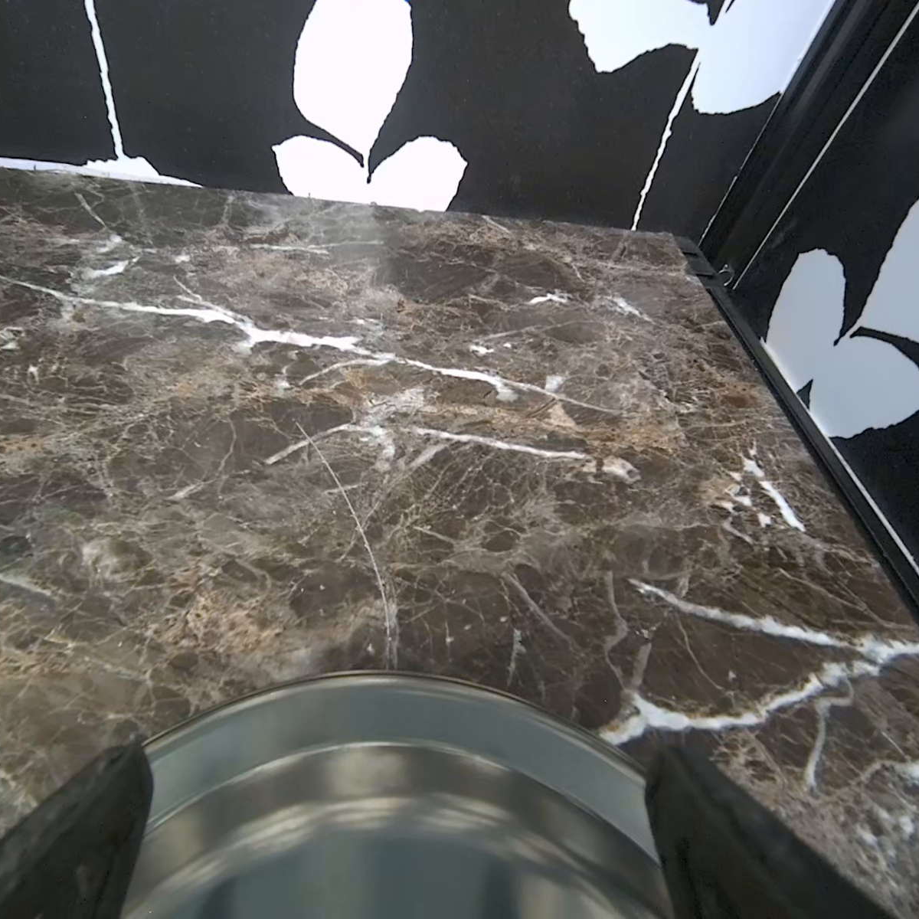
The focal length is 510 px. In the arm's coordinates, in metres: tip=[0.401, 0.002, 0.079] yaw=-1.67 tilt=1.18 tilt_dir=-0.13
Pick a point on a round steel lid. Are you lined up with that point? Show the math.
Round steel lid: pixel (350, 793)
Going straight down, the gripper lands at: (377, 827)
Error right in the image ≈ -0.008 m
Error up in the image ≈ 0.007 m
Image right, in the arm's axes = (cos(yaw), sin(yaw)) = (cos(-1.67), sin(-1.67)) = (-0.099, -0.995)
Image up, in the arm's axes = (-sin(yaw), cos(yaw)) = (0.995, -0.099)
Move = error right × image right + error up × image up = -0.008 × (-0.099, -0.995) + 0.007 × (0.995, -0.099) = (0.008, 0.007) m
New position = tip + move = (0.401, 0.002) + (0.008, 0.007) = (0.409, 0.009) m
Distance to move = √(0.008² + 0.007²) = 0.011 m
Lined up (within 0.02 m)? 0.011 < 0.02, so yes
